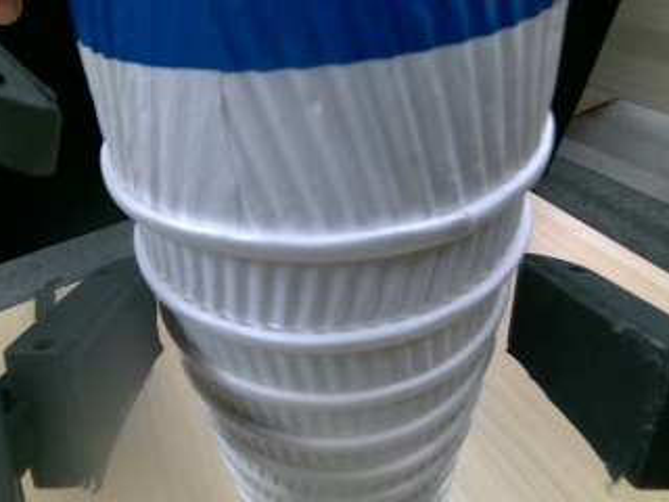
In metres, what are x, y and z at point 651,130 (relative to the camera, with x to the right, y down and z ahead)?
(1.244, -0.476, 1.906)

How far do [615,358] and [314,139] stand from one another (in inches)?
2.35

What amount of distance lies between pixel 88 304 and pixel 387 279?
48mm

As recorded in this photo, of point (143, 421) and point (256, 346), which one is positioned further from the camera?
point (143, 421)

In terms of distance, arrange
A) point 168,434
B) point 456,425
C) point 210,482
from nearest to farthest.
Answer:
point 456,425 < point 210,482 < point 168,434

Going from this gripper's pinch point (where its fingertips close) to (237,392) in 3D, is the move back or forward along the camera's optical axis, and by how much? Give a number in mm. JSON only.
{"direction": "back", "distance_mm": 38}

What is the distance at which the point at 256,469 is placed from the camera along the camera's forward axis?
9.1 cm

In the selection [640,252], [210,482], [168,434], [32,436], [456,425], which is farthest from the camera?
[640,252]

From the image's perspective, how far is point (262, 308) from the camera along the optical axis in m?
0.06

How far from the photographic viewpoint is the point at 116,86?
50 millimetres

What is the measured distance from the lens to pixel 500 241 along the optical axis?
0.07 m

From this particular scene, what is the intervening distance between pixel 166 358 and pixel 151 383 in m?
0.03

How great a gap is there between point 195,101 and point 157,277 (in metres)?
0.03

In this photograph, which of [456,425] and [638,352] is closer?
[638,352]

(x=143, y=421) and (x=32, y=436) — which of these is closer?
(x=32, y=436)

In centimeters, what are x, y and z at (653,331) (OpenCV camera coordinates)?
(4.6, 1.2, 7.0)

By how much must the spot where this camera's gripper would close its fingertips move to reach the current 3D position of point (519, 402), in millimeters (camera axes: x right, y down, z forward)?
(138, 106, 237)

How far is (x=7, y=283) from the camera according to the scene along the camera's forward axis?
1.41 metres

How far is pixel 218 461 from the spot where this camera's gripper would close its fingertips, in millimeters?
269

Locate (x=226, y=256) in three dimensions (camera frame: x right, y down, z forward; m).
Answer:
(-0.014, 0.001, 0.057)

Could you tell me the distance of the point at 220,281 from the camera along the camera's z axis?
6.0cm

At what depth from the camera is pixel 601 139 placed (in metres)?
1.89

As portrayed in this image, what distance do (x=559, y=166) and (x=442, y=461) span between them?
6.249ft

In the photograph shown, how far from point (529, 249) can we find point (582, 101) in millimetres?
1848

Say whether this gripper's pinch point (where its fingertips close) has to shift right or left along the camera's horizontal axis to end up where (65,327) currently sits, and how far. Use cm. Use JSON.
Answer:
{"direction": "left", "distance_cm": 3.8}

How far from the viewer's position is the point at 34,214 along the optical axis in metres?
1.19

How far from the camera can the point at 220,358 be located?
7.1cm
